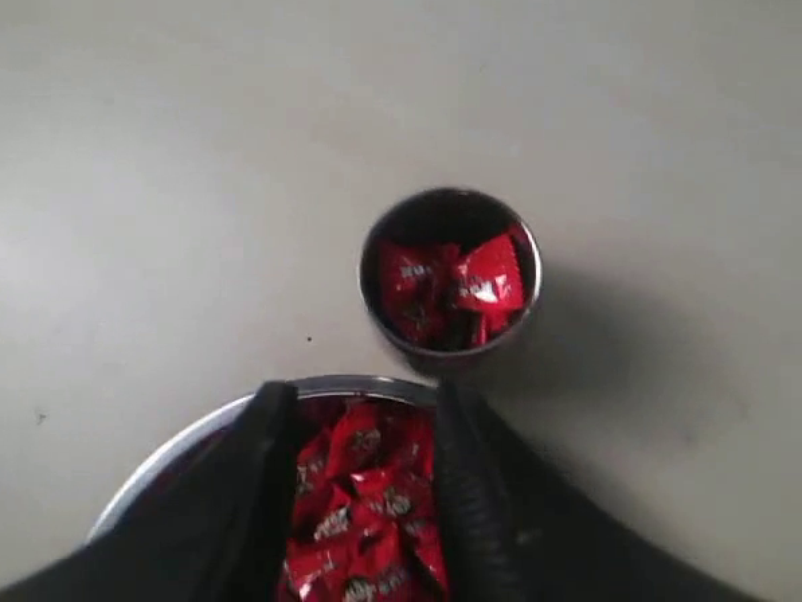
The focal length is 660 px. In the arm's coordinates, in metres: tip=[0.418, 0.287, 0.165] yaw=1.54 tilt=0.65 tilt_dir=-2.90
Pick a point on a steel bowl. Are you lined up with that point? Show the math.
Steel bowl: at (188, 444)
Going straight down, the gripper lands at: (441, 430)
Gap right in the picture ≈ -0.102 m
Gap up in the picture ≈ -0.007 m
Picture right, in the arm's axes = (cos(yaw), sin(yaw)) = (cos(1.54), sin(1.54)) = (0.031, 1.000)
Picture up, in the arm's axes = (-sin(yaw), cos(yaw)) = (-1.000, 0.031)
Move = gap right * picture right + gap up * picture up = -0.102 * (0.031, 1.000) + (-0.007) * (-1.000, 0.031) = (0.004, -0.102) m
New position = tip + move = (0.418, 0.287) + (0.004, -0.102) = (0.422, 0.185) m
Length of the move = sqrt(0.004^2 + (-0.102)^2) = 0.102 m
Lined up (within 0.02 m)? 0.102 >= 0.02, so no
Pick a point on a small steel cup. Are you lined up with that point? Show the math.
Small steel cup: at (442, 215)
Going straight down, the gripper lands at: (441, 430)
Gap right in the picture ≈ 0.006 m
Gap up in the picture ≈ 0.081 m
Picture right, in the arm's axes = (cos(yaw), sin(yaw)) = (cos(1.54), sin(1.54)) = (0.031, 1.000)
Picture up, in the arm's axes = (-sin(yaw), cos(yaw)) = (-1.000, 0.031)
Move = gap right * picture right + gap up * picture up = 0.006 * (0.031, 1.000) + 0.081 * (-1.000, 0.031) = (-0.081, 0.009) m
New position = tip + move = (0.418, 0.287) + (-0.081, 0.009) = (0.337, 0.296) m
Length of the move = sqrt((-0.081)^2 + 0.009^2) = 0.081 m
Lined up (within 0.02 m)? 0.081 >= 0.02, so no
